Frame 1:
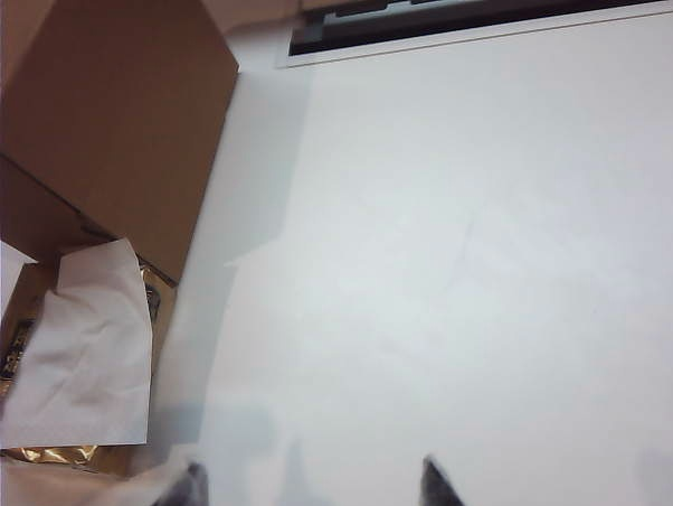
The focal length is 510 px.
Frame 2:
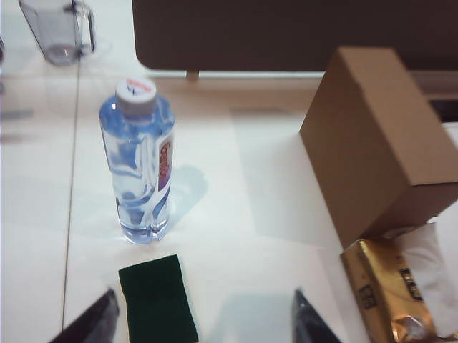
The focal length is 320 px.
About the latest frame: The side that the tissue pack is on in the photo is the right.
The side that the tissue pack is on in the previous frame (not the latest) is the left.
